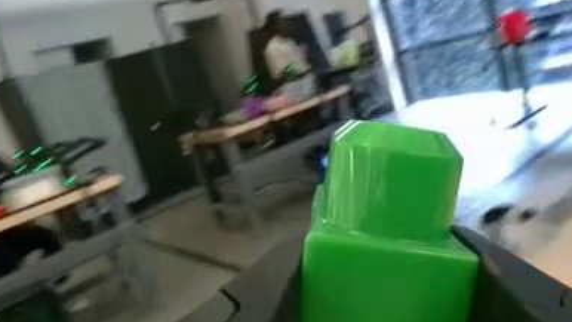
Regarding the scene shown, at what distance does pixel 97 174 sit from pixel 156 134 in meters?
1.137

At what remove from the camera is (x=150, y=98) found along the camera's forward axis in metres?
4.145

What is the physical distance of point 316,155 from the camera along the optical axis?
13.188 feet

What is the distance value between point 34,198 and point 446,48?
13.759 ft

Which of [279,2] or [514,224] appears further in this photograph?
[279,2]

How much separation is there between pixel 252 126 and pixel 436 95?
8.890ft

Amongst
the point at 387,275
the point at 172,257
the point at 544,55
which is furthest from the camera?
the point at 544,55

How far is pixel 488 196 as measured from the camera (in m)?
2.980

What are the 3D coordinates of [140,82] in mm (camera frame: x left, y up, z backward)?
(1183, 643, -4093)

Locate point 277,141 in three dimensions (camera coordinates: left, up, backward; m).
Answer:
(0.057, 0.158, -4.007)

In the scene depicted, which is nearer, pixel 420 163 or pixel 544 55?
pixel 420 163

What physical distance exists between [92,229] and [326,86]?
2.250 meters

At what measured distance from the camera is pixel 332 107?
169.28 inches

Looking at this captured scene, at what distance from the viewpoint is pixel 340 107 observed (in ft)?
14.122

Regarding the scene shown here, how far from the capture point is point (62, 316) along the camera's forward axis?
2579 millimetres

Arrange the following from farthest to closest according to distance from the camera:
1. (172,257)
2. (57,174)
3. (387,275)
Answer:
(172,257)
(57,174)
(387,275)

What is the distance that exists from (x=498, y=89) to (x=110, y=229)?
391.5 centimetres

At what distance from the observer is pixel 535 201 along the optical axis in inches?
24.73

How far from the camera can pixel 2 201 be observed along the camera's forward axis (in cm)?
281.6

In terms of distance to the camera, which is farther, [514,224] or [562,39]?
[562,39]

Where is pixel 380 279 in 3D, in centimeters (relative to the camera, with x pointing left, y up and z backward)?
(-1.7, -2.1, -8.3)

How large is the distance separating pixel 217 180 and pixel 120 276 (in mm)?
1071

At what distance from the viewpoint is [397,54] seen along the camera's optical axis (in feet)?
18.592
